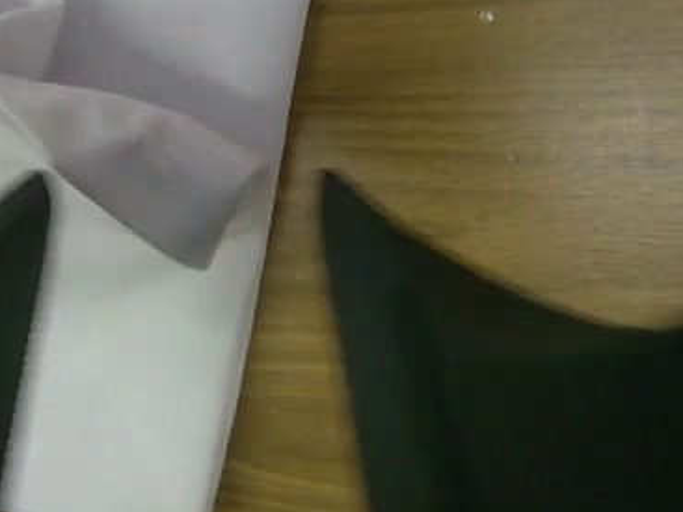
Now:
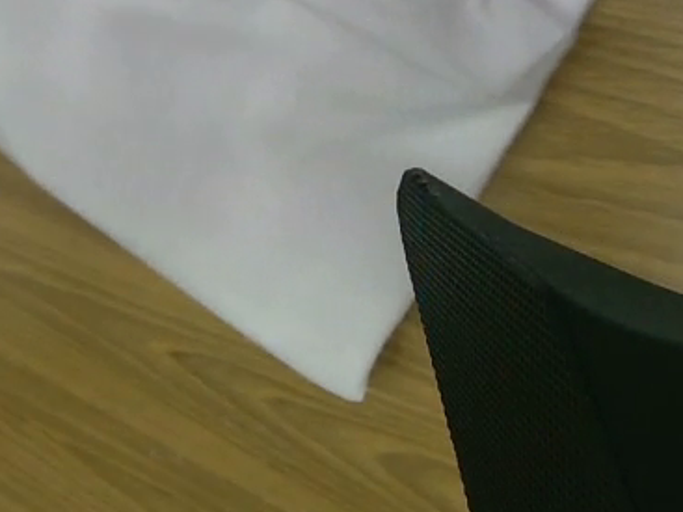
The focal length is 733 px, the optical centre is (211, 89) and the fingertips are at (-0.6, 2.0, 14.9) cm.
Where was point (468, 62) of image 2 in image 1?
[154, 227]
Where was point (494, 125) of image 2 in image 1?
[231, 257]
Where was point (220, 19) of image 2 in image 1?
out of view
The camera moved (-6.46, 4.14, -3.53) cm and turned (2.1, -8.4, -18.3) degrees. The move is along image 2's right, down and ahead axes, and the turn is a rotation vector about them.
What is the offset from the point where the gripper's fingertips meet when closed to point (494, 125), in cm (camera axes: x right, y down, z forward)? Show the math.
Same point in image 1: (231, 257)
Lens distortion: small
With the camera's turn undone = (231, 257) rotated by (-2.1, 8.4, 18.3) degrees = (279, 302)
Shift in x = 279 - 494 = -215 px
Pixels from centre = 279 - 211 = 68 px
Depth = (focal length * move right - pixels from centre * move ahead) / shift = (733 * (-6.46) - 68 * (-3.53)) / (-215) = (-4735.18 - (-240.04)) / (-215) = -4495.14 / (-215) = 20.9 cm
Right of the camera = (x - centre x) * depth / focal length = (494 - 211) * 20.9 / 733 = 8.1 cm
Down from the camera = (y - centre y) * depth / focal length = (125 - 89) * 20.9 / 733 = 1.0 cm
From the fingertips = (right, down, depth) - fingertips = (8.1, 1.0, 20.9) - (-0.6, 2.0, 14.9) = (8.7, -1.0, 6.0) cm
Would the fingertips close on that exact spot? no
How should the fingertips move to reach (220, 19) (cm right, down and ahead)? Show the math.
Same point in image 1: out of view, so can't triangulate
Estimated depth ≈ 23.9 cm
Right of the camera = (x - centre x) * depth / focal length = (220 - 211) * 23.9 / 733 = 0.3 cm
Down from the camera = (y - centre y) * depth / focal length = (19 - 89) * 23.9 / 733 = -2.3 cm
From the fingertips = (right, down, depth) - fingertips = (0.3, -2.3, 23.9) - (-0.6, 2.0, 14.9) = (0.9, -4.3, 9.0) cm
Would the fingertips close on that exact spot? no
